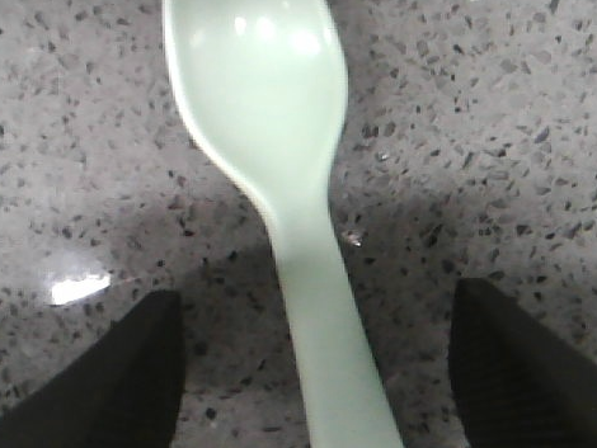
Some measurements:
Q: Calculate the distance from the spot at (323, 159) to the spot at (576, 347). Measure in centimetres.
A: 7.5
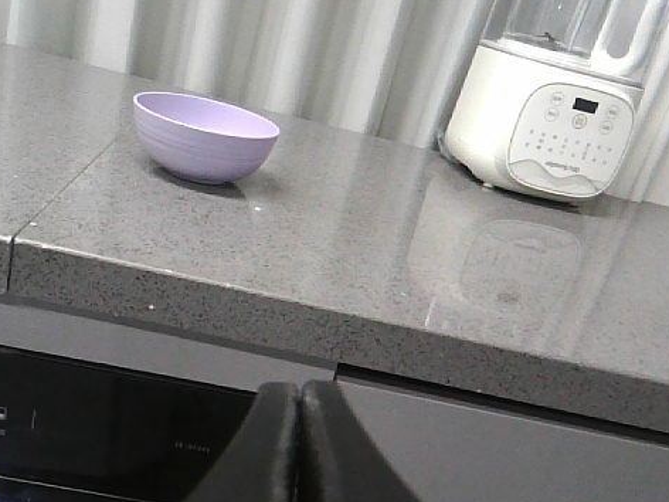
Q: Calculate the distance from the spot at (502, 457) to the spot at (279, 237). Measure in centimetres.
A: 24.4
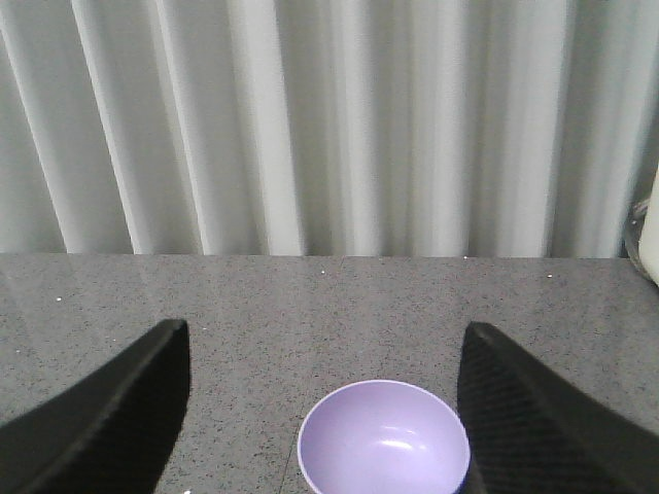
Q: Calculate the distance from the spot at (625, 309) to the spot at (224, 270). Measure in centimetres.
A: 56.0
